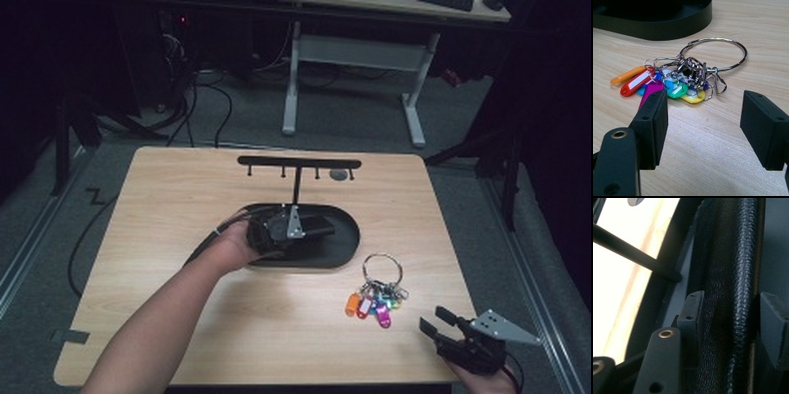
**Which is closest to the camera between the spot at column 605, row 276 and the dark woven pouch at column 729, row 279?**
dark woven pouch at column 729, row 279

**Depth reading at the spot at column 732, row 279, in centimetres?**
9.8

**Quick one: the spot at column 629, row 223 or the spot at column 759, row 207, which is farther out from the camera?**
spot at column 629, row 223

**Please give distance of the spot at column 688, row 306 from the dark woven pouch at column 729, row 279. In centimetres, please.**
3.0

